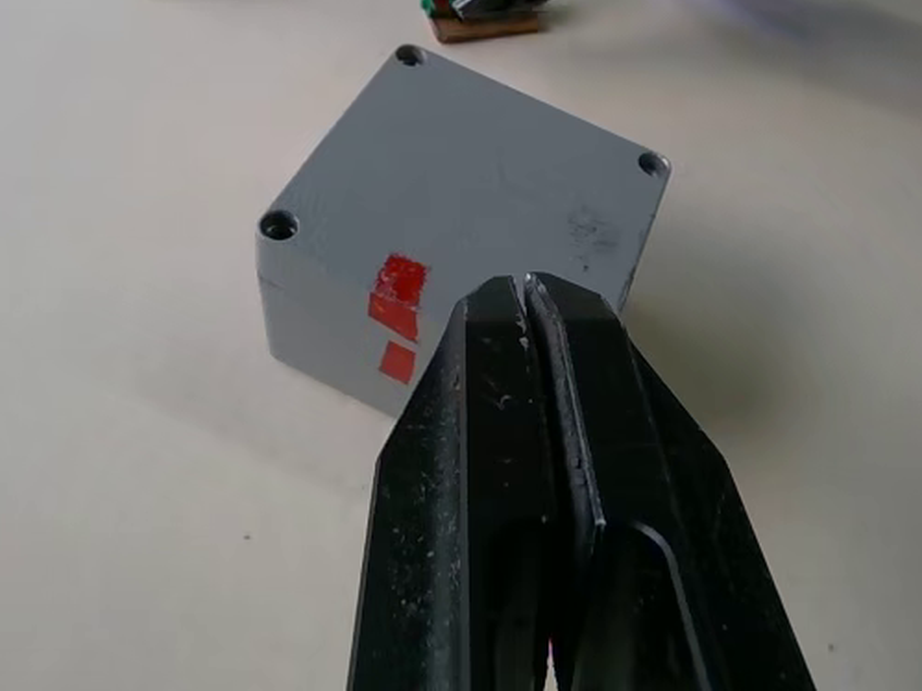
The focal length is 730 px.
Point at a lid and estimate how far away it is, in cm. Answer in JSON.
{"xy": [496, 174], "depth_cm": 17.1}
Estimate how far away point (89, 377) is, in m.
0.182
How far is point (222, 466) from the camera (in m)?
0.176
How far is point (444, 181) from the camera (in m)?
0.167
